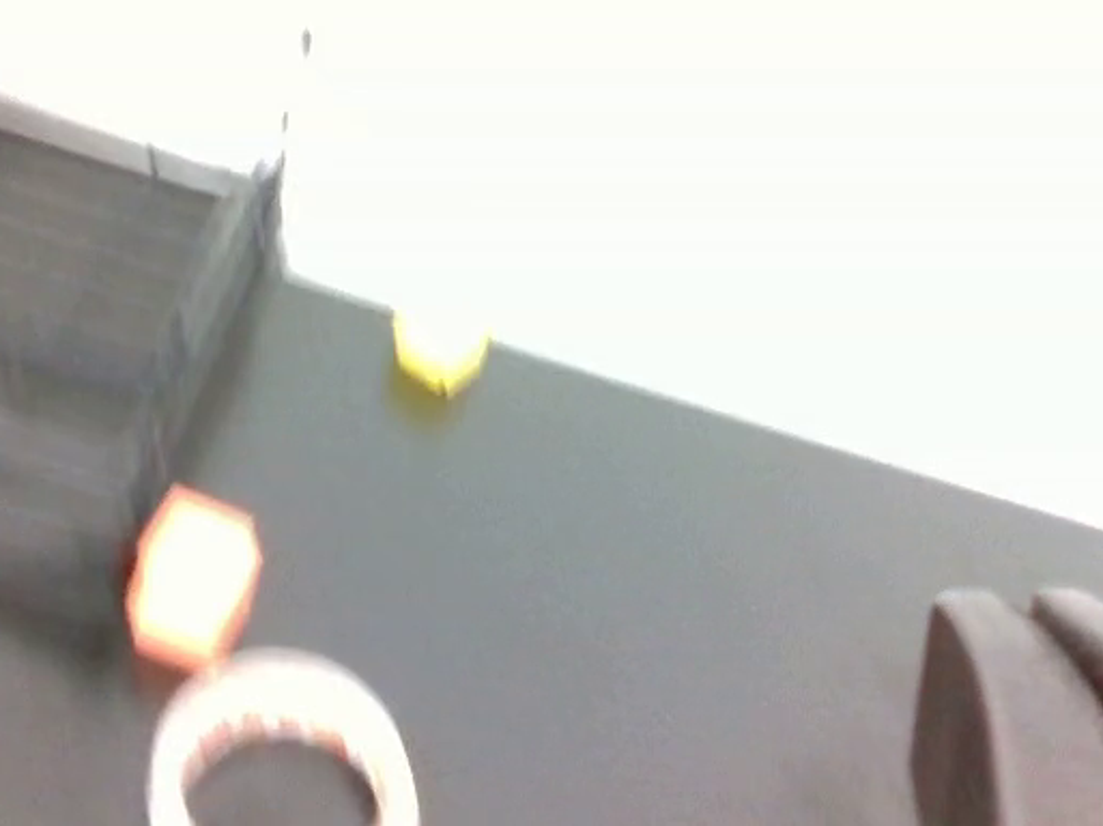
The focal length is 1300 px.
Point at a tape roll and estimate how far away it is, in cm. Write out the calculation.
Position in the image: (269, 695)
Edge pixels: (155, 736), (398, 736)
Size in the image = 398 - 155 = 243 px
Physical size ≈ 9.3 cm
Depth = focal length · physical size / size in the image = 1300 · 9.3 / 243 = 49.8 cm
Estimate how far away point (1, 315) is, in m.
0.63
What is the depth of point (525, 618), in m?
0.60
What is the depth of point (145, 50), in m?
0.73
